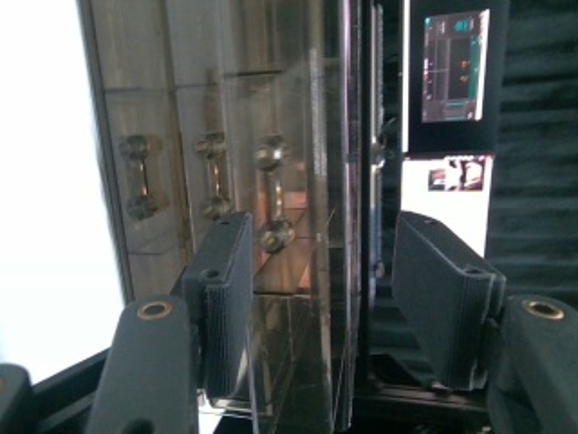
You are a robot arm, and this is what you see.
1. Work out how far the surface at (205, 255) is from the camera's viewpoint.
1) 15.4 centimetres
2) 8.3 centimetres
2
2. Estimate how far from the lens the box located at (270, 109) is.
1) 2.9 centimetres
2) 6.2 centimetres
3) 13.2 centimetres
3
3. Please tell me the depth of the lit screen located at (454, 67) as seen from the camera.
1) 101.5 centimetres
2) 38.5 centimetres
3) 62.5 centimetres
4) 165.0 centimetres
4
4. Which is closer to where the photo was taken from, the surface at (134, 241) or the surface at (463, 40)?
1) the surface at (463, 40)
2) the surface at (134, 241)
2
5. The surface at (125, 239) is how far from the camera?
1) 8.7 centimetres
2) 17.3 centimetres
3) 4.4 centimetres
2
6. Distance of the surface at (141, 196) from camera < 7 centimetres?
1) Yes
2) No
2
